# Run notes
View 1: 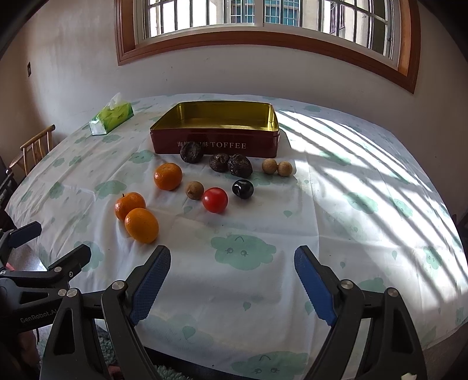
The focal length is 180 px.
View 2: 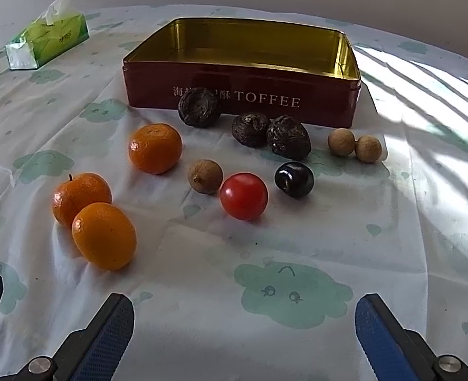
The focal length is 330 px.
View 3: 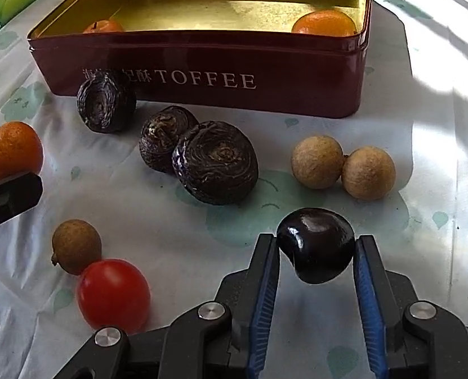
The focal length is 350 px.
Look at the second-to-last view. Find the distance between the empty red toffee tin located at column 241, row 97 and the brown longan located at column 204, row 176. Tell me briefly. Best guess: 4.4 in.
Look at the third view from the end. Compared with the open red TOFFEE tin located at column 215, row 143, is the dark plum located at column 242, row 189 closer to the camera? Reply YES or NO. YES.
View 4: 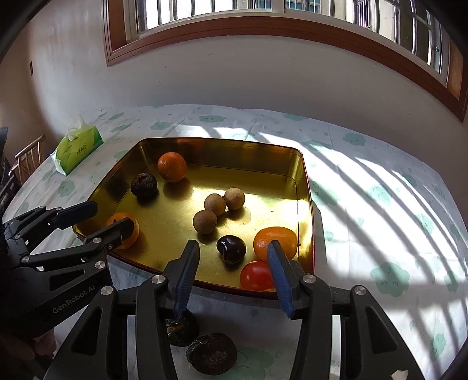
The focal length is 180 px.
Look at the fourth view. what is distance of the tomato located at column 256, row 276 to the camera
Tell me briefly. About 5.2 in from the camera.
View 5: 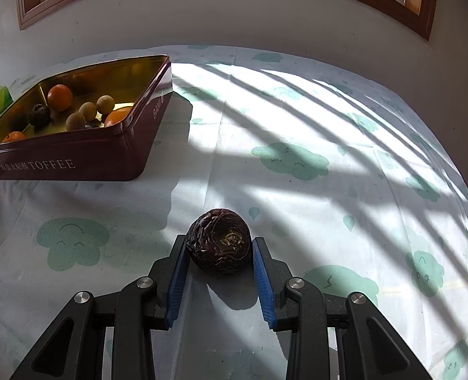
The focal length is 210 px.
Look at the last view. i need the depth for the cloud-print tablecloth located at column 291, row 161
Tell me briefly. Estimated at 7.2 in.
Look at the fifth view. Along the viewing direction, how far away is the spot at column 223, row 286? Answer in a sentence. I'd estimate 4.4 in.
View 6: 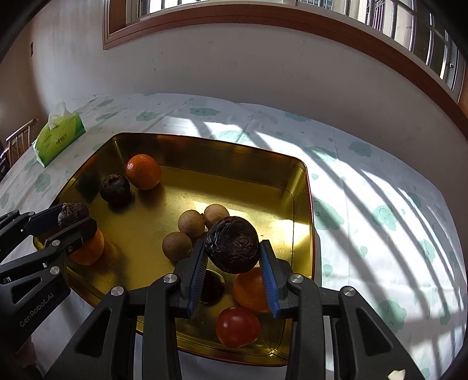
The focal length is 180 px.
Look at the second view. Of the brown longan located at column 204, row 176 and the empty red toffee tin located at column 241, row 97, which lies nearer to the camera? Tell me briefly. The brown longan, I think.
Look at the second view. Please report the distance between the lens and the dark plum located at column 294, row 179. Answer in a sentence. I'd estimate 8.6 in.
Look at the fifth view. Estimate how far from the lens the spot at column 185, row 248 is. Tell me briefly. About 4.2 in.
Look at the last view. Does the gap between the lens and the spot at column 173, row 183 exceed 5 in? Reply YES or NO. YES.
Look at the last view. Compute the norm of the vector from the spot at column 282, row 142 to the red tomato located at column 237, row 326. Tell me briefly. Just about 10.5 in.
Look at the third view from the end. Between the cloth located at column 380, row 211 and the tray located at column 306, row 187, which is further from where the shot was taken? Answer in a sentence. The cloth is the more distant one.
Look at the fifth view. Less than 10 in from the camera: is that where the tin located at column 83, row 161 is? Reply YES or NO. YES.
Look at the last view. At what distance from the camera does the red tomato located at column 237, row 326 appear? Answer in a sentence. I'd estimate 3.6 in.
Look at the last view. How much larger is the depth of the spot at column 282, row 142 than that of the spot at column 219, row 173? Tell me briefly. 2.7 in farther.
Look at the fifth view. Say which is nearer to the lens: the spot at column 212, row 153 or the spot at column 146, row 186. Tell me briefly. The spot at column 146, row 186, I think.
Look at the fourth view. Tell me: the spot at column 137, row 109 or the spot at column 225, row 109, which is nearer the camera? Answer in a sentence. It's the spot at column 225, row 109.
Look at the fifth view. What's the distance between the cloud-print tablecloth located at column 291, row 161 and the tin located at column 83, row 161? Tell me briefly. Approximately 6.9 in.
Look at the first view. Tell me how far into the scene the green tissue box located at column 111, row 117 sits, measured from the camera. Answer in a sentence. I'd say 16.5 in.
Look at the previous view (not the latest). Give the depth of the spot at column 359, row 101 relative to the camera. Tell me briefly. Roughly 12.1 in.
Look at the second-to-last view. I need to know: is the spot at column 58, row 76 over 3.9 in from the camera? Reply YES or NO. YES.
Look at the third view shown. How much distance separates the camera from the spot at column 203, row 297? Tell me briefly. Close to 5.5 in.
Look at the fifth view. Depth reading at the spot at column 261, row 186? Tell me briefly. Somewhere near 6.4 in.
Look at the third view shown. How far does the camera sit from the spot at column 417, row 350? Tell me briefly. 2.5 in or so.
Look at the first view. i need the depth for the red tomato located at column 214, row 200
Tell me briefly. Roughly 8.1 in from the viewpoint.
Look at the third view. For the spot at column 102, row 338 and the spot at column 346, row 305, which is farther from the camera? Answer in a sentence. The spot at column 346, row 305 is more distant.
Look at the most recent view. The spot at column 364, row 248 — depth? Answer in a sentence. The camera is 6.3 in from the spot at column 364, row 248.
